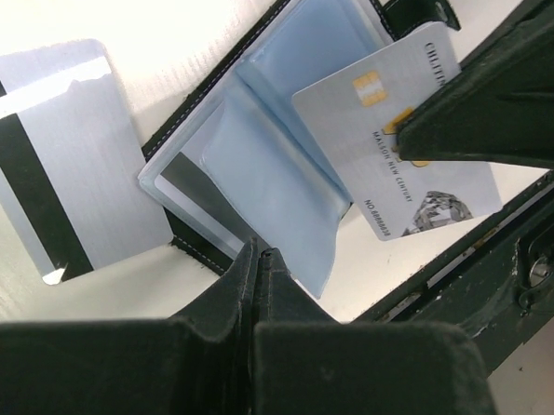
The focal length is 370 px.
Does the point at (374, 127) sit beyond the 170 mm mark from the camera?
No.
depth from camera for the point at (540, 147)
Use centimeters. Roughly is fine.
12 cm.
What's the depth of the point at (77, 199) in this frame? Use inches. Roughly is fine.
6 in.
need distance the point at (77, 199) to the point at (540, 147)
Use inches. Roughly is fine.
7 in.
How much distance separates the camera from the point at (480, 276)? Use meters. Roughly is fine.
0.29 m.
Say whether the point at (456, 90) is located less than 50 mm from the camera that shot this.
No.
